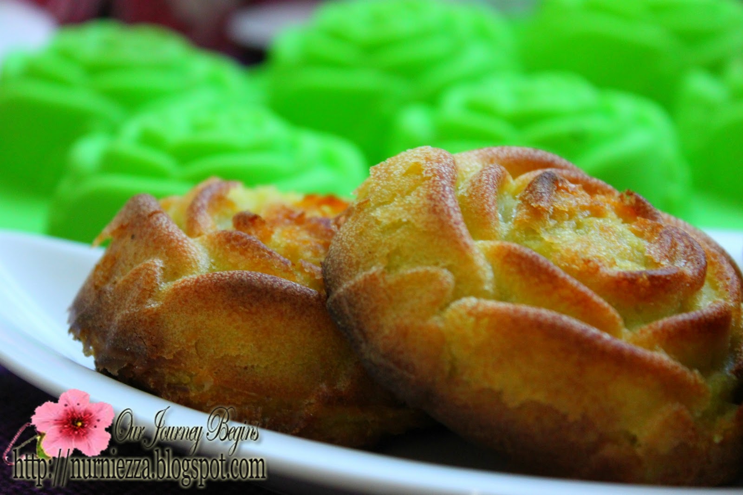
(1) Give an estimate of the overall length of the bright green dessert at [195, 159]. Report lengths in m.
Solution: ~0.07 metres.
(2) What's the depth to the bright green dessert at [195, 159], in m?
Solution: ~0.29 metres.
